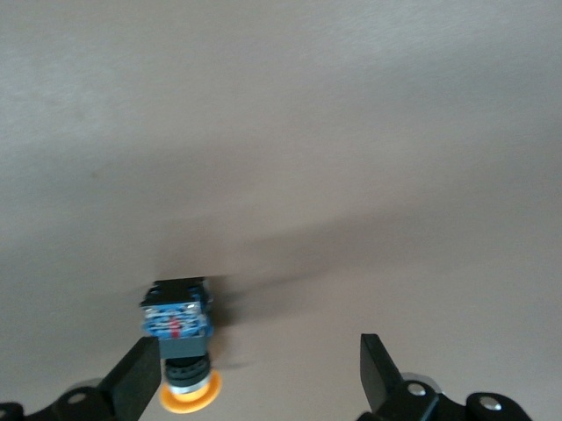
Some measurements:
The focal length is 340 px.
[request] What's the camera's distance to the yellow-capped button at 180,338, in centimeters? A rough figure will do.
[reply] Looks like 20 centimeters.
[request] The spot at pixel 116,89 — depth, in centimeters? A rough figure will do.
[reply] Around 18 centimeters.
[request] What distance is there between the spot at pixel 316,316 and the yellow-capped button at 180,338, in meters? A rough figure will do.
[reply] roughly 0.09 meters
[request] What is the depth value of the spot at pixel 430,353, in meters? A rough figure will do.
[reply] Roughly 0.25 meters from the viewpoint.
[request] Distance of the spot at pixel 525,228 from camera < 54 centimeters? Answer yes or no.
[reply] Yes
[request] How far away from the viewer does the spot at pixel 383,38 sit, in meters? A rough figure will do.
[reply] The spot at pixel 383,38 sits about 0.18 meters away.
